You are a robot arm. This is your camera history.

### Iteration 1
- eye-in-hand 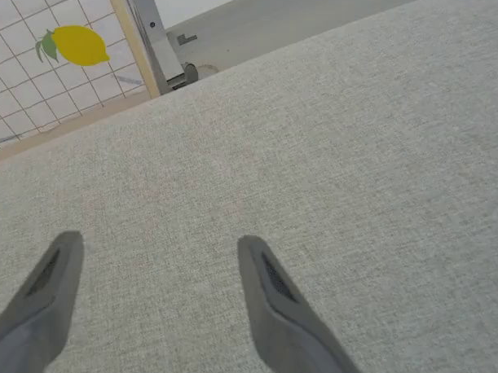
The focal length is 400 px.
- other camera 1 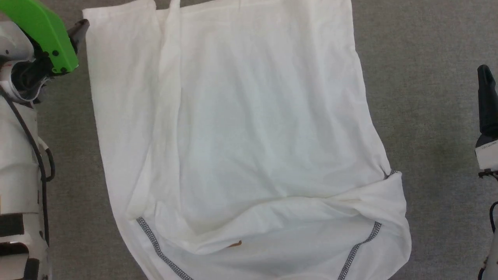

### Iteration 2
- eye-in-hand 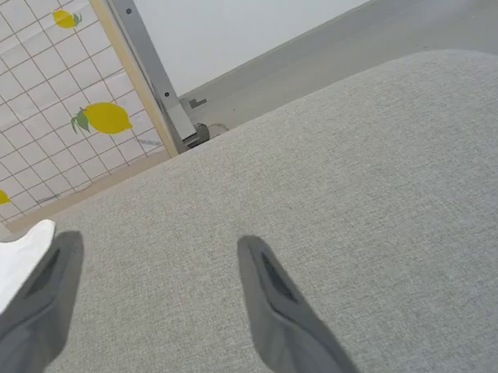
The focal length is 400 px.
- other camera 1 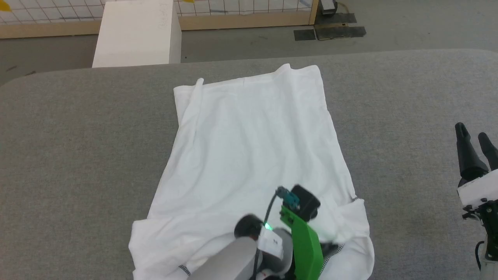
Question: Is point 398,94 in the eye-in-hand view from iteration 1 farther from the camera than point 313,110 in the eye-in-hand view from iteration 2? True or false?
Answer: false

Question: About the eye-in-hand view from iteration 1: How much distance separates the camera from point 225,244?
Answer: ~179 mm

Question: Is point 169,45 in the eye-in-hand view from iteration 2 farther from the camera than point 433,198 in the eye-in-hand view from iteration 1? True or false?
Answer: true

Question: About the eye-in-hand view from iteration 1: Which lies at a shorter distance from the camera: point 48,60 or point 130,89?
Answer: point 48,60

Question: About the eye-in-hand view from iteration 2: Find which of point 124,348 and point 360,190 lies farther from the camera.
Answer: point 360,190

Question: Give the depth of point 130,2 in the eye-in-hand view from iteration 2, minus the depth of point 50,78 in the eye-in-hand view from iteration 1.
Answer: 157 mm

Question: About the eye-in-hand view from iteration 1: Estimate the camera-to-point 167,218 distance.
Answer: ~195 mm

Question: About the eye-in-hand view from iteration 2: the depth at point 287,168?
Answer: ~325 mm

